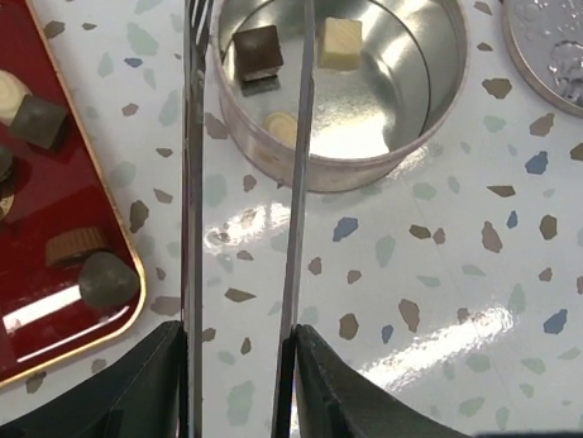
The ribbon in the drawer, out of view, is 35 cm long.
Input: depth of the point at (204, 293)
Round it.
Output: 12 in
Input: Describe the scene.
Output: A gripper with two long metal fingers hangs over a speckled, glossy surface. Several containers sit on it, some holding small dark and cream pieces that look like chocolates. Bright light reflects off the surface.
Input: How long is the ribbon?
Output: The ribbon is 35 cm long.
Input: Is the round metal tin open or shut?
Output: The round metal tin is open.
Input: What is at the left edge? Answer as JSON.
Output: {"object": "red tray with a gold rim"}
